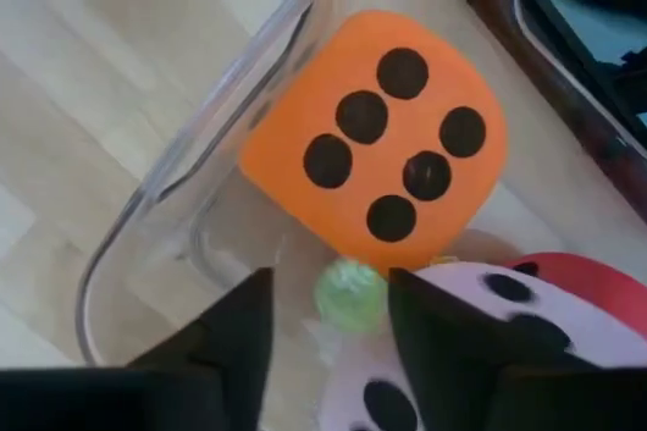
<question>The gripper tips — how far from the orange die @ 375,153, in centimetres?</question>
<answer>approximately 5.0 cm</answer>
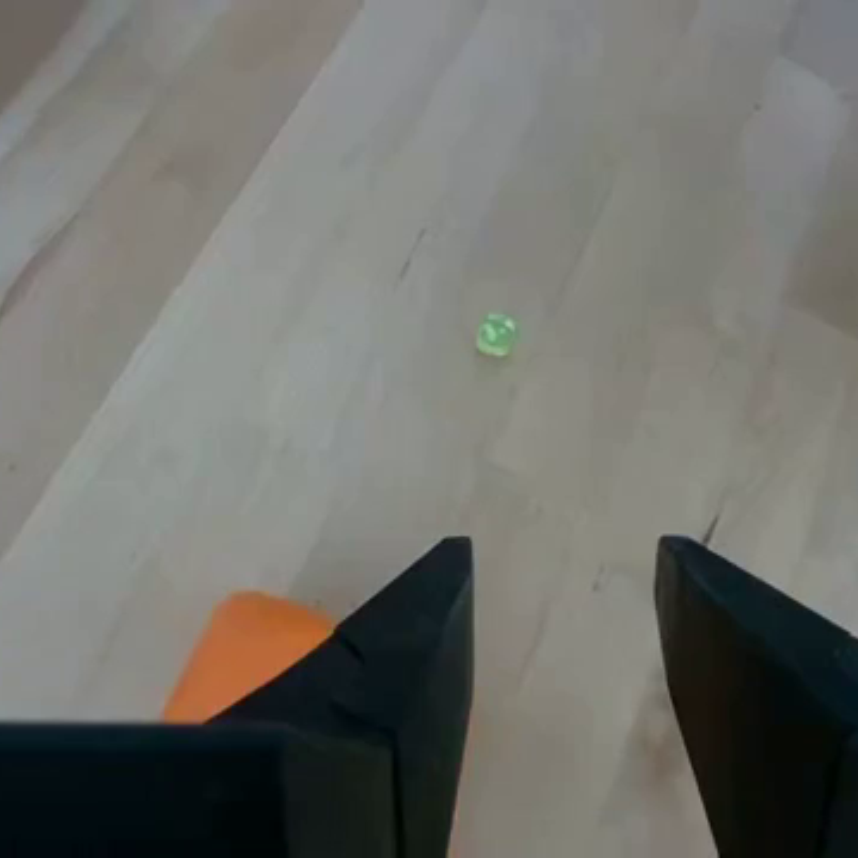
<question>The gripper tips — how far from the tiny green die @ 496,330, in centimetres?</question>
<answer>approximately 21.8 cm</answer>
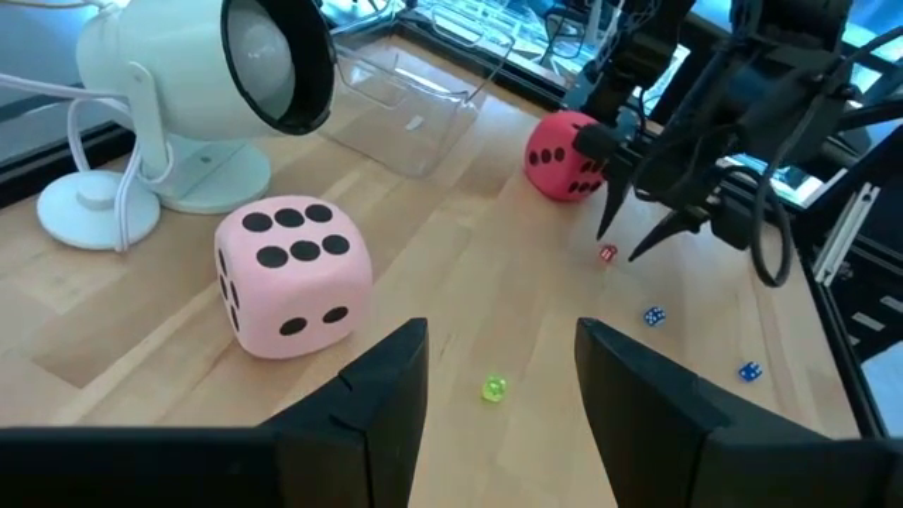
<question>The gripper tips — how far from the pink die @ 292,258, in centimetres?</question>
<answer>approximately 21.6 cm</answer>
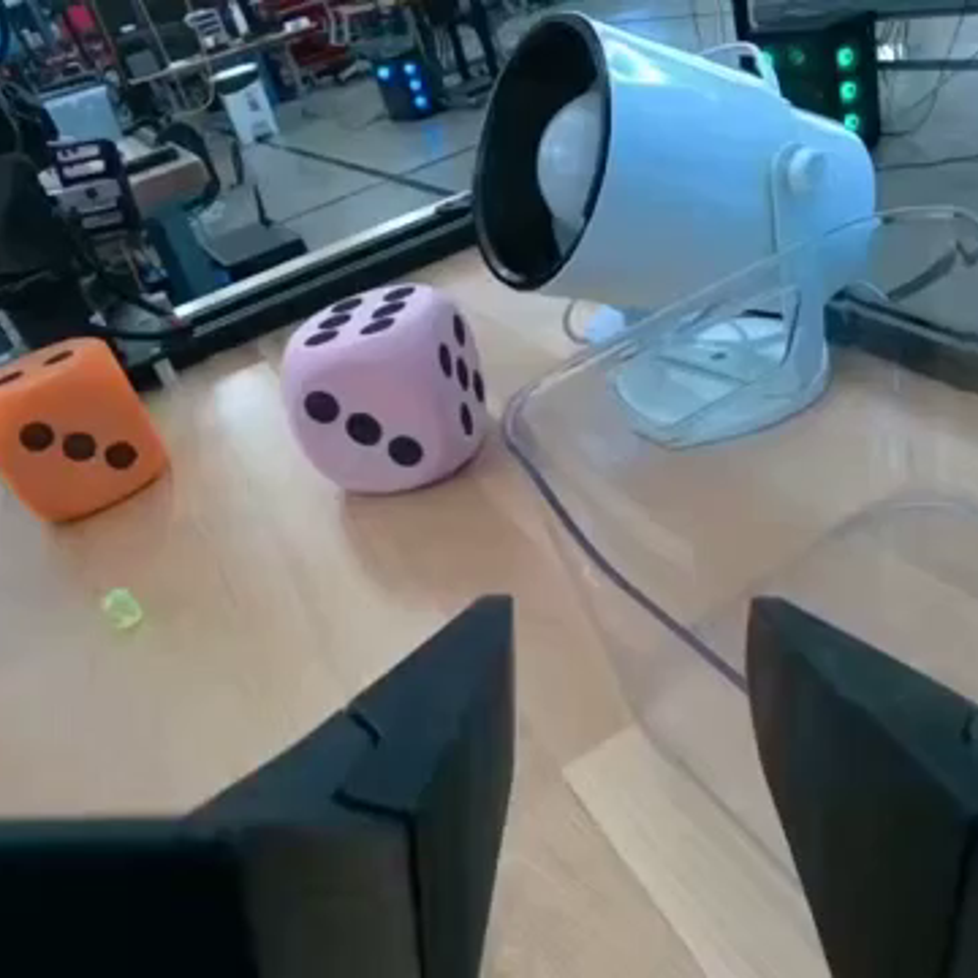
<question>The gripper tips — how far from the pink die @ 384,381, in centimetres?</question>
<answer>approximately 30.9 cm</answer>
